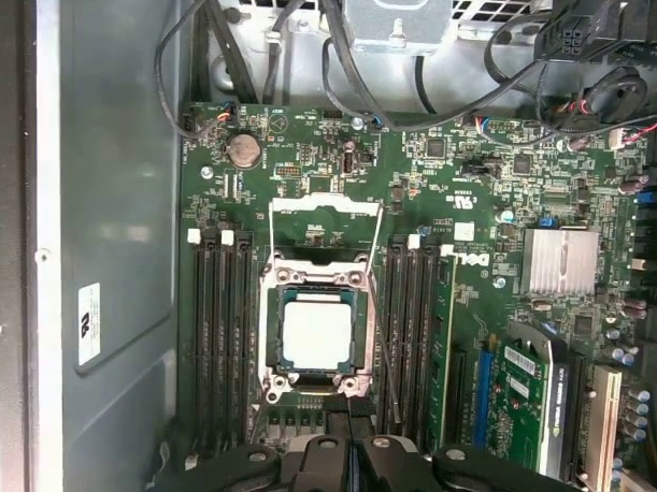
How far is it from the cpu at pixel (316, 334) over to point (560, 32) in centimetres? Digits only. 21.2
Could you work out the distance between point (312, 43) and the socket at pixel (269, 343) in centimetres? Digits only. 20.5
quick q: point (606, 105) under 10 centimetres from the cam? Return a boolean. false
